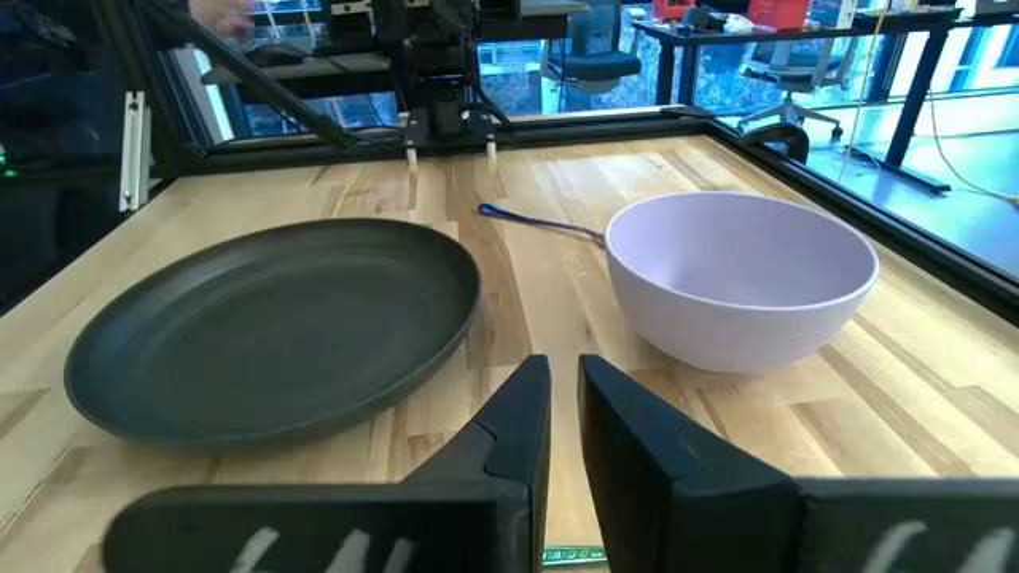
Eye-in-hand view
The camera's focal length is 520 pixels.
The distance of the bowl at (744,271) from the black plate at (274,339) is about 32.7 centimeters.
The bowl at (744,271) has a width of 13.6 centimeters.
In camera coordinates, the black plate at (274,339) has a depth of 34.9 centimeters.
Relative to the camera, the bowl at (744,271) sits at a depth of 35.9 centimeters.
